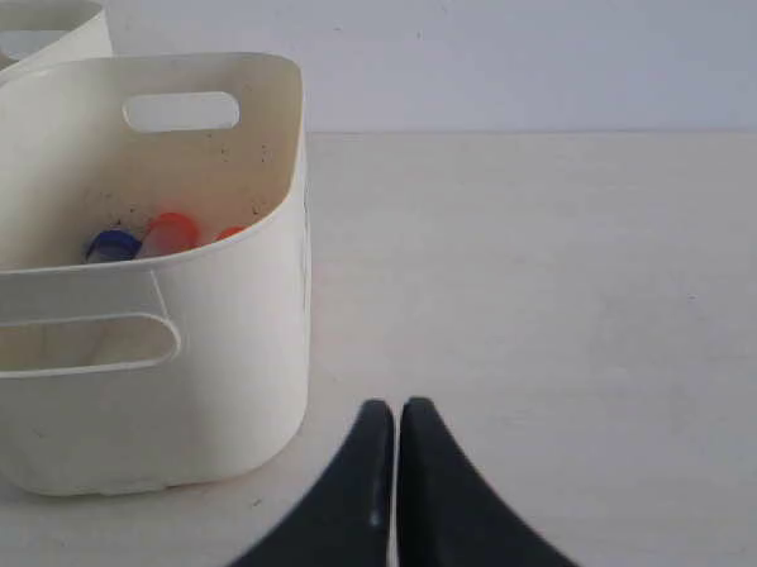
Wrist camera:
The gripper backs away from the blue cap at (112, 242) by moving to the right.
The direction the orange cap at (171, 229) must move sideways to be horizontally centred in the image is right.
